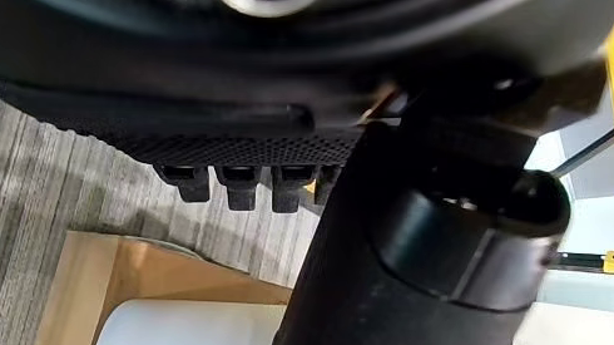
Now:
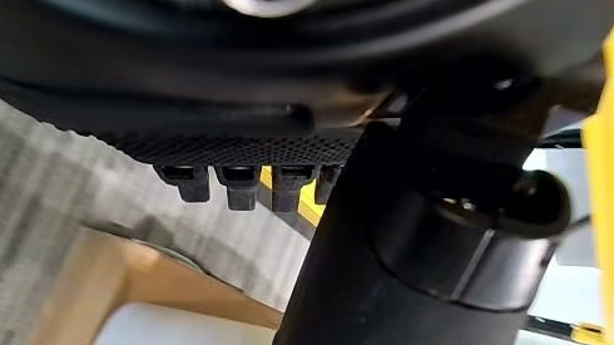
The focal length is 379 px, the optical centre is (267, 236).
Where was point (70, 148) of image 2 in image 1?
[43, 152]
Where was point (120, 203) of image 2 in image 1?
[106, 202]
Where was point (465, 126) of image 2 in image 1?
on the gripper
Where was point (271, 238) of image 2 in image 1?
[274, 218]
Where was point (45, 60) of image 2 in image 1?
on the gripper
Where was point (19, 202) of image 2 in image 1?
out of view
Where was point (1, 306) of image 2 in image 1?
out of view
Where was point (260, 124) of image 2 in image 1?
on the gripper
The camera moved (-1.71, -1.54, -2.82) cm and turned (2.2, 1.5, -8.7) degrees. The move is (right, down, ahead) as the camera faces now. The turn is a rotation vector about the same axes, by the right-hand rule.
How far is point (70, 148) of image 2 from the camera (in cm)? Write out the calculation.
In image 1: (43, 152)
Lens distortion: small
Corrected for the turn = (43, 152) rotated by (-2.2, -1.5, 8.7) degrees = (46, 132)
Shift in x = 46 - 70 = -24 px
Pixels from centre = 46 - 267 = -221 px
Depth = (focal length · move right - pixels from centre · move ahead) / shift = (379 · (-1.71) - (-221) · (-2.82)) / (-24) = (-648.09 - 623.22) / (-24) = -1271.31 / (-24) = 53.0 cm
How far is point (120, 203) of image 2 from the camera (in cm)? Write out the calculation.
In image 1: (106, 202)
Lens distortion: small
Corrected for the turn = (106, 202) rotated by (-2.2, -1.5, 8.7) degrees = (101, 191)
Shift in x = 101 - 120 = -19 px
Pixels from centre = 101 - 267 = -166 px
Depth = (focal length · move right - pixels from centre · move ahead) / shift = (379 · (-1.71) - (-166) · (-2.82)) / (-19) = (-648.09 - 468.12) / (-19) = -1116.21 / (-19) = 58.7 cm
